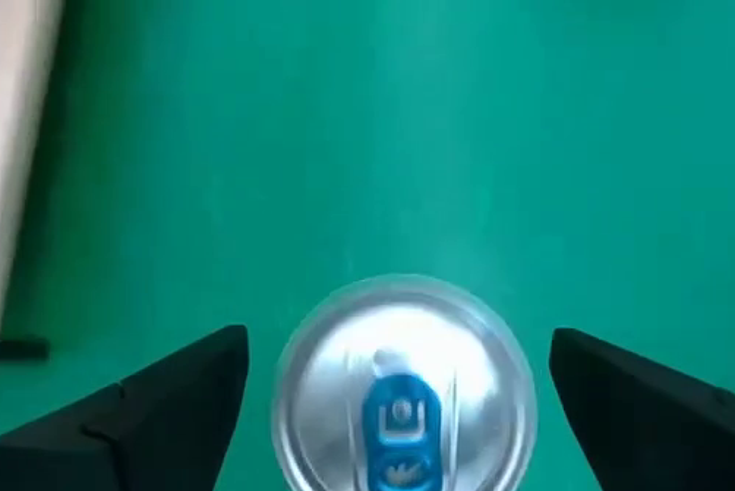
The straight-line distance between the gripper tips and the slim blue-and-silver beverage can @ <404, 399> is 1.6 cm.
